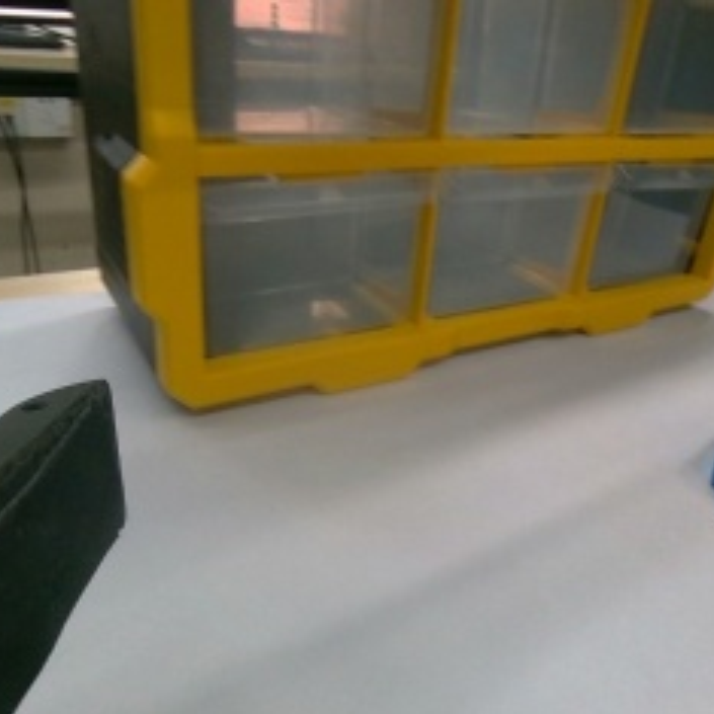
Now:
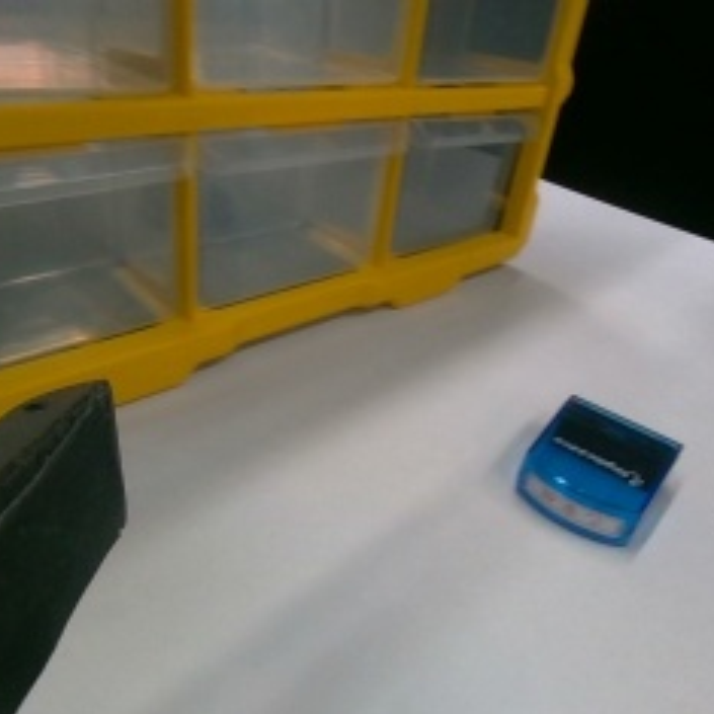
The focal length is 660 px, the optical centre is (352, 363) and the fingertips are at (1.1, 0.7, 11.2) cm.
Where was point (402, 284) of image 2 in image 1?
[597, 312]
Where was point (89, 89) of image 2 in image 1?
[369, 133]
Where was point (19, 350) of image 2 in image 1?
[290, 334]
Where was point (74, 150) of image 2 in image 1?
[357, 177]
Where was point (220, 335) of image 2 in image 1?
[440, 339]
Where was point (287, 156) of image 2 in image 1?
[510, 190]
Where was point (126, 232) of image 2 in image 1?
[362, 256]
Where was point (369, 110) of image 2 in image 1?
[579, 155]
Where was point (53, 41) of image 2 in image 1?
[334, 106]
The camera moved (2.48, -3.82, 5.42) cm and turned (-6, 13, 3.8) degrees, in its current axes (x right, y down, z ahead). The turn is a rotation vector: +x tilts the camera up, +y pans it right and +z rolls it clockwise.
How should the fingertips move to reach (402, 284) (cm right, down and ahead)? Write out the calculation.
Match in image 1: (597, 312)
Lens distortion: small
Corrected for the turn = (597, 312) rotated by (6, -13, -3.8) degrees = (434, 235)
Shift in y = 235 - 284 = -49 px
Pixels from centre = 235 - 363 = -128 px
Depth = (focal length * move down - pixels from centre * move ahead) / shift = (660 * (-3.82) - (-128) * 5.42) / (-49) = (-2521.2 - (-693.76)) / (-49) = -1827.44 / (-49) = 37.3 cm
Right of the camera = (x - centre x) * depth / focal length = (402 - 352) * 37.3 / 660 = 2.8 cm
Down from the camera = (y - centre y) * depth / focal length = (284 - 363) * 37.3 / 660 = -4.5 cm
Offset = (right, down, depth) - fingertips = (2.8, -4.5, 37.3) - (1.1, 0.7, 11.2) = (1.7, -5.2, 26.1) cm
Between the fingers? no
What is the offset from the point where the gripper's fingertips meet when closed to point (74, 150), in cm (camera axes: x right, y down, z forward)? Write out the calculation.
Match in image 1: (357, 177)
Lens distortion: small
Corrected for the turn = (357, 177) rotated by (6, -13, -3.8) degrees = (186, 99)
Shift in x = 186 - 74 = 112 px
Pixels from centre = 186 - 352 = -166 px
Depth = (focal length * move right - pixels from centre * move ahead) / shift = (660 * 2.48 - (-166) * 5.42) / 112 = (1636.8 - (-899.72)) / 112 = 2536.52 / 112 = 22.6 cm
Right of the camera = (x - centre x) * depth / focal length = (74 - 352) * 22.6 / 660 = -9.5 cm
Down from the camera = (y - centre y) * depth / focal length = (150 - 363) * 22.6 / 660 = -7.3 cm
Offset = (right, down, depth) - fingertips = (-9.5, -7.3, 22.6) - (1.1, 0.7, 11.2) = (-10.6, -8.0, 11.4) cm
Between the fingers? no
